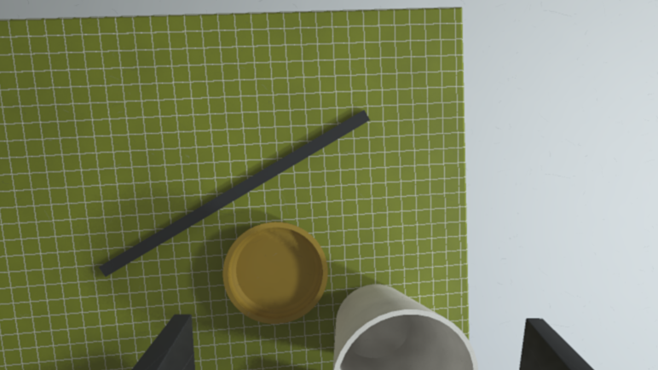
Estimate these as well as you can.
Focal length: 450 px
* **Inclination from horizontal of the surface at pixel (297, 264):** 0°
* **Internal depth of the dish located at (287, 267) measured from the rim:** 1 centimeter
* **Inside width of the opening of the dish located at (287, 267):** 7 centimeters
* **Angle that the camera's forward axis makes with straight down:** 7°
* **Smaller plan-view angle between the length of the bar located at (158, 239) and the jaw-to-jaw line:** 31°
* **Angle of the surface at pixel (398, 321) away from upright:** 90°
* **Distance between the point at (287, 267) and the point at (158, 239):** 10 centimeters
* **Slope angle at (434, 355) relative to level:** 82°
